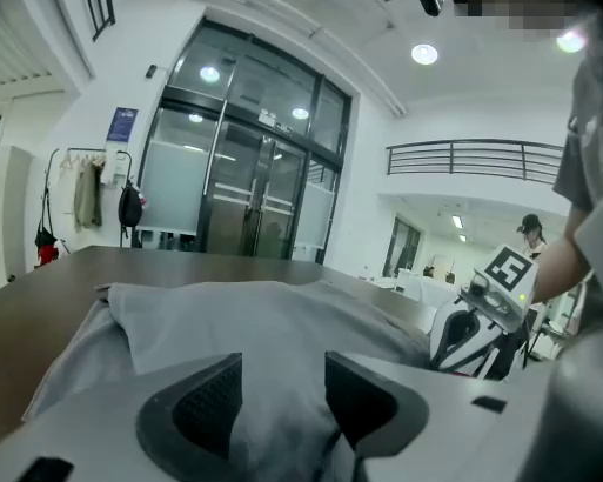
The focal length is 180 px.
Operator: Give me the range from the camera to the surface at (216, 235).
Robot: Its depth is about 255.0 cm.
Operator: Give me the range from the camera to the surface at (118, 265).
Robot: Its depth is about 34.6 cm.
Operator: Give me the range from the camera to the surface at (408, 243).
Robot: Its depth is about 633.5 cm.
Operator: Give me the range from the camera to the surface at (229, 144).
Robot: Its depth is about 244.2 cm.
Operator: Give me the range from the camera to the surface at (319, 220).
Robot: Its depth is about 374.1 cm.
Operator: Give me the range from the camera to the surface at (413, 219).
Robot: Its depth is about 580.8 cm.
